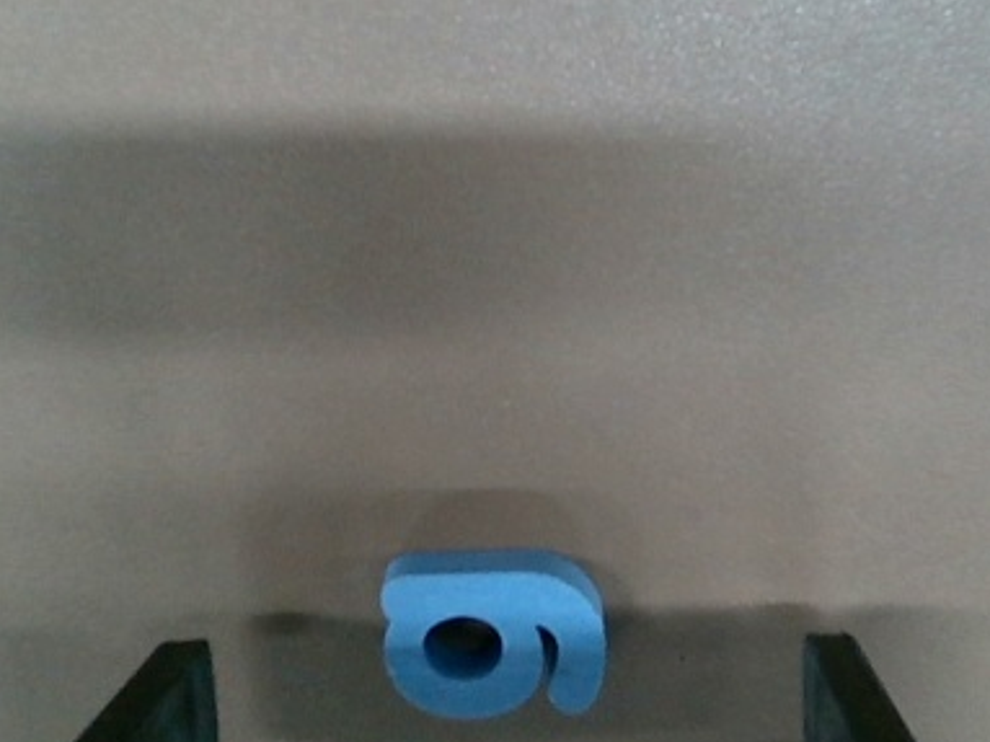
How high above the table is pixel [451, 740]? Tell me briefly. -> Its height is 0.0 centimeters.
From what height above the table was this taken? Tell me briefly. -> The camera is at 14.0 centimeters.
